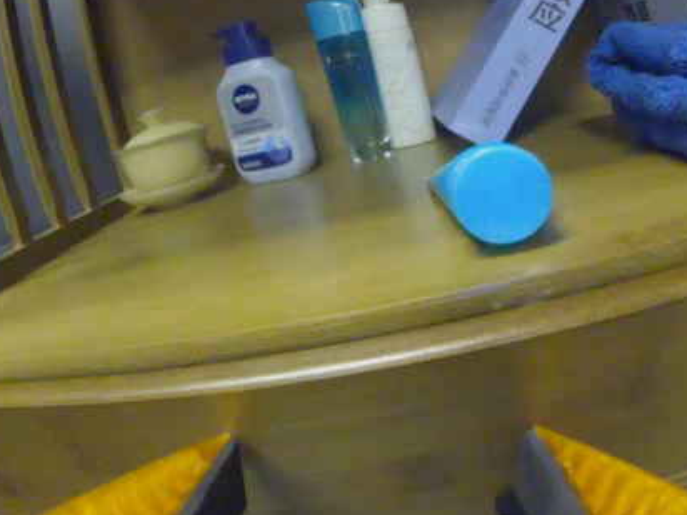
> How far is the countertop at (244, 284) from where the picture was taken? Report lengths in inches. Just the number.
7.8
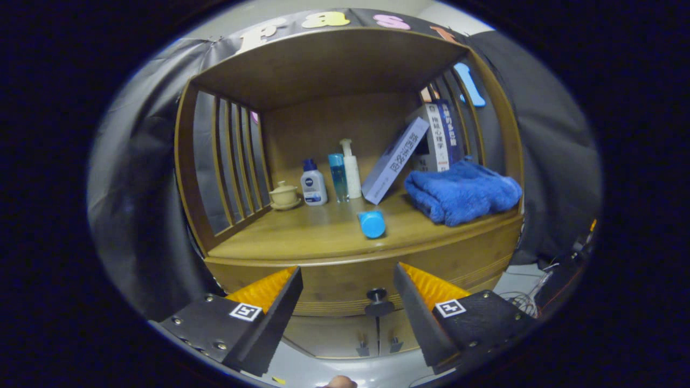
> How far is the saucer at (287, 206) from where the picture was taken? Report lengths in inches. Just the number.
18.2
